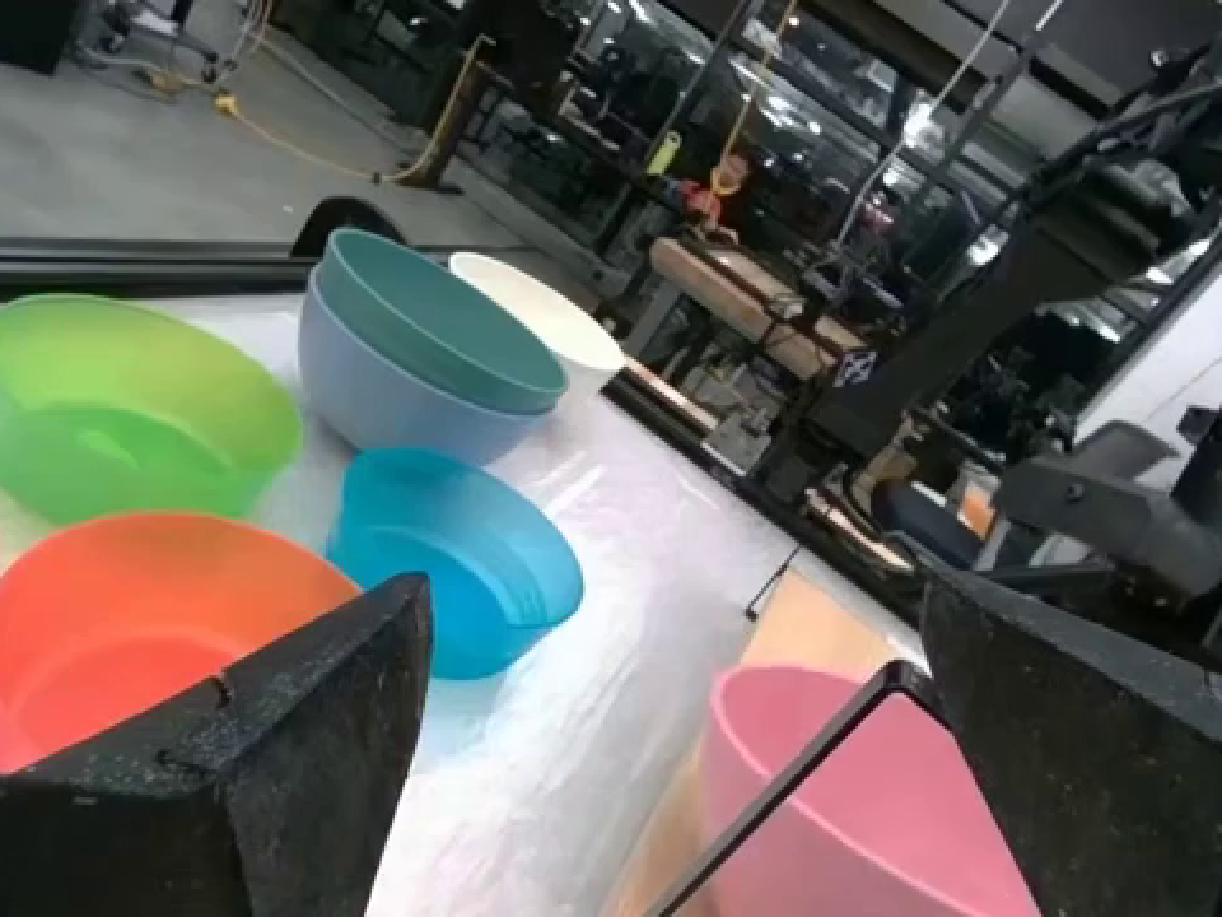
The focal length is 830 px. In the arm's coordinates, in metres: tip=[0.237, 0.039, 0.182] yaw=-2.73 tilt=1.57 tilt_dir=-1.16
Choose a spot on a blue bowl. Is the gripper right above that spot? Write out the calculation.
Blue bowl: pixel (436, 520)
Where the gripper would land: below the picture
Gap right in the picture: about -0.018 m
Gap up in the picture: about 0.271 m
Picture right, in the arm's axes = (cos(yaw), sin(yaw)) = (cos(-2.73), sin(-2.73)) = (-0.916, -0.400)
Picture up, in the arm's axes = (-sin(yaw), cos(yaw)) = (0.400, -0.916)
Move = gap right * picture right + gap up * picture up = -0.018 * (-0.916, -0.400) + 0.271 * (0.400, -0.916) = (0.125, -0.241) m
Goal = tip + move = (0.237, 0.039) + (0.125, -0.241) = (0.362, -0.202) m
Distance to move = sqrt(0.125^2 + (-0.241)^2) = 0.271 m
Lined up (within 0.02 m)? 0.271 >= 0.02, so no
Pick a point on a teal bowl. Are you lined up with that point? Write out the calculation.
Teal bowl: pixel (390, 314)
Where the gripper would land: below the picture
Gap right in the picture: about -0.086 m
Gap up in the picture: about 0.276 m
Picture right, in the arm's axes = (cos(yaw), sin(yaw)) = (cos(-2.73), sin(-2.73)) = (-0.916, -0.400)
Picture up, in the arm's axes = (-sin(yaw), cos(yaw)) = (0.400, -0.916)
Move = gap right * picture right + gap up * picture up = -0.086 * (-0.916, -0.400) + 0.276 * (0.400, -0.916) = (0.189, -0.218) m
Goal = tip + move = (0.237, 0.039) + (0.189, -0.218) = (0.426, -0.179) m
Distance to move = sqrt(0.189^2 + (-0.218)^2) = 0.289 m
Lined up (within 0.02 m)? 0.289 >= 0.02, so no
